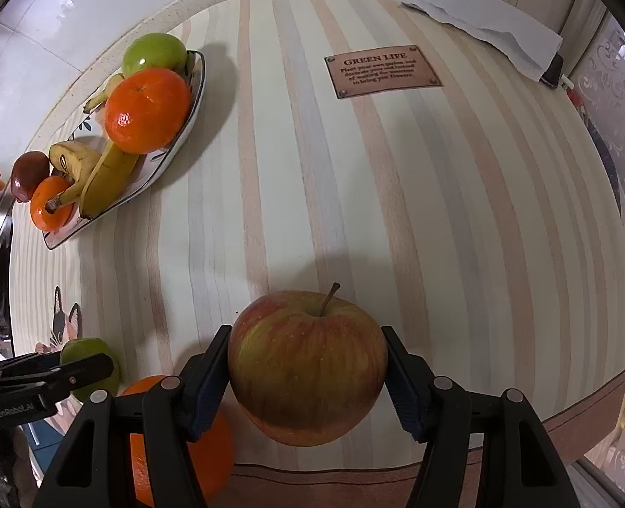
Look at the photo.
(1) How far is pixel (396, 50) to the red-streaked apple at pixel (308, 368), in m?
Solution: approx. 0.207 metres
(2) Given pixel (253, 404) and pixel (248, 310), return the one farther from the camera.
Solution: pixel (248, 310)
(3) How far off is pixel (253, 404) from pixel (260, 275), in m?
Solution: approx. 0.077 metres
